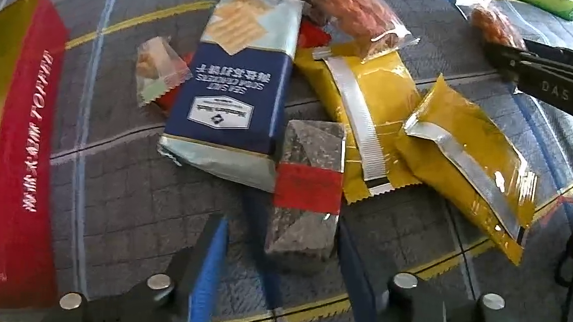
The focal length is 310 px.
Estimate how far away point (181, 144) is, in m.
0.137
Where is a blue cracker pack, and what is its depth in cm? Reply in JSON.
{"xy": [224, 122], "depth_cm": 14.1}
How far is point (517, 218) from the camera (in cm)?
12.8
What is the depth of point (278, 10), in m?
0.173
